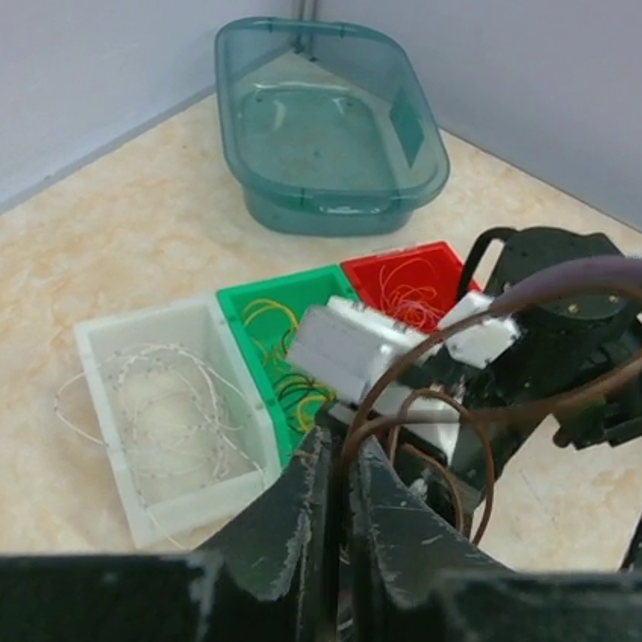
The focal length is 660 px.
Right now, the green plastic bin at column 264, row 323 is 449 mm from the gripper tips.
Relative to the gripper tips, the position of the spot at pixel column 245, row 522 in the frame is lower.
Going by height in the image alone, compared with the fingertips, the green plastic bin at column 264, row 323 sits higher.
